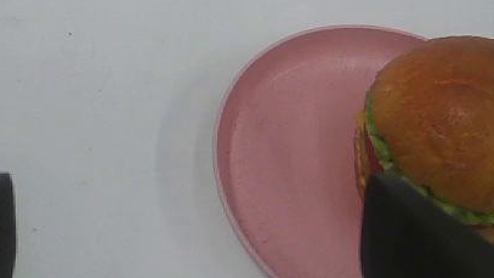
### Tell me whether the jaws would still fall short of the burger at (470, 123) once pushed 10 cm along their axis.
Yes

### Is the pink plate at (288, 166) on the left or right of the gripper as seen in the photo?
From the hand's current position, the pink plate at (288, 166) is to the right.

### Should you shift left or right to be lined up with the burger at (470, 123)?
To line up with the burger at (470, 123), the gripper must shift right.

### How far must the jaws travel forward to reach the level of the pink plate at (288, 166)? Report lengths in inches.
The approach depth from the fingertips to the pink plate at (288, 166) is about 9.2 in.

